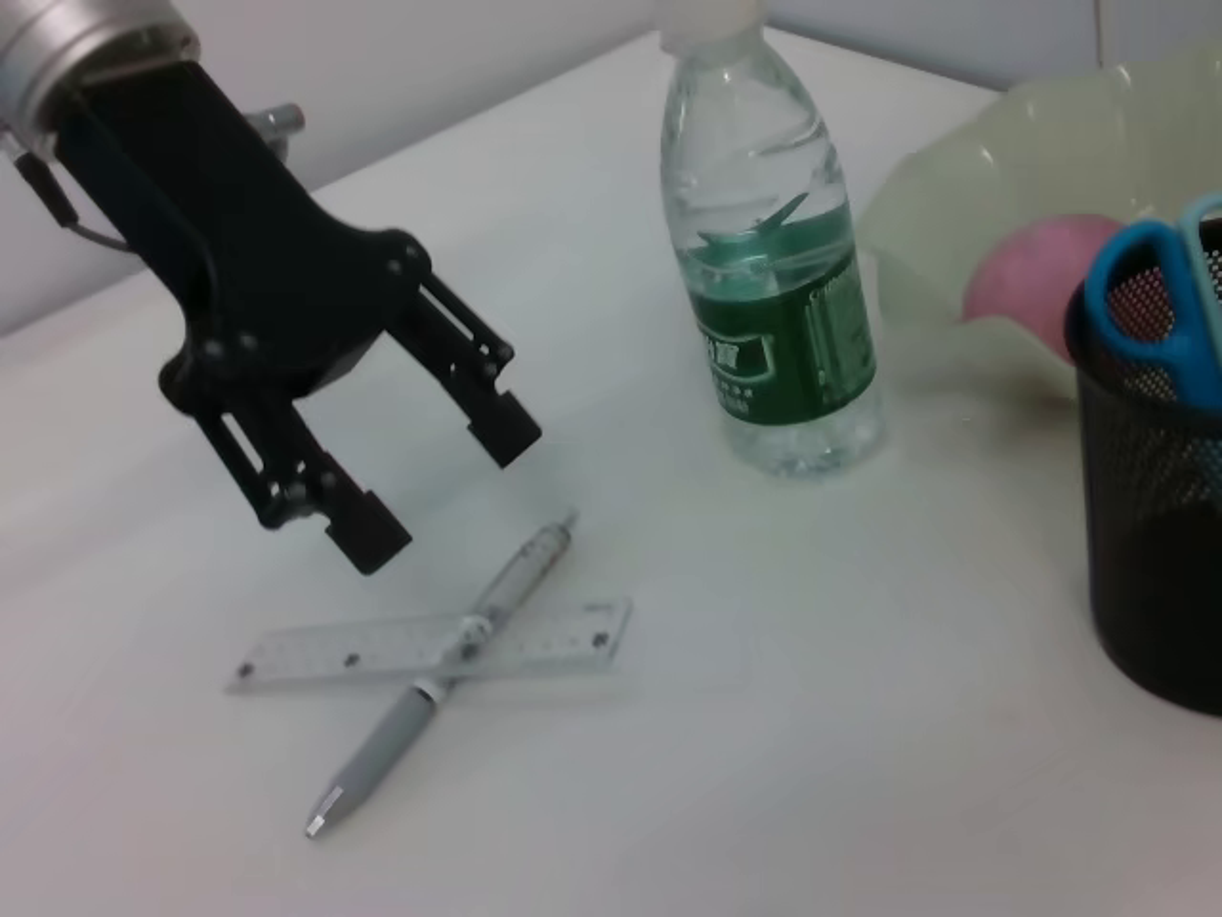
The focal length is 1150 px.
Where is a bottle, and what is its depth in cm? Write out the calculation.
Position in the image: (774, 325)
Endpoints: (675, 250), (849, 215)
Size in pixels = sqrt((849 - 675)^2 + (250 - 215)^2) = 177 px
Real size: about 5.8 cm
Depth = focal length * real size / size in pixels = 1150 * 5.8 / 177 = 37.7 cm
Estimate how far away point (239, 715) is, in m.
0.420
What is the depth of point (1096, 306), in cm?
28.3
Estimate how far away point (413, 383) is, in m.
0.575
